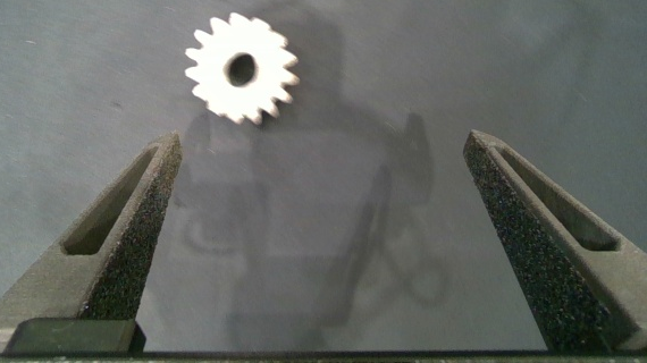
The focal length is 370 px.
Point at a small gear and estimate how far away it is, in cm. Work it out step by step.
Pixel: (242, 75)
Edges: (220, 114), (264, 22)
Apparent size = √((264 - 220)² + (114 - 22)²) = 102 px
Physical size ≈ 4.1 cm
Depth = focal length × physical size / apparent size = 370 × 4.1 / 102 = 14.9 cm
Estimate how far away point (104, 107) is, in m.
0.18
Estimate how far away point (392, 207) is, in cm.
19.5
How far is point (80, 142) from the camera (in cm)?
18.1
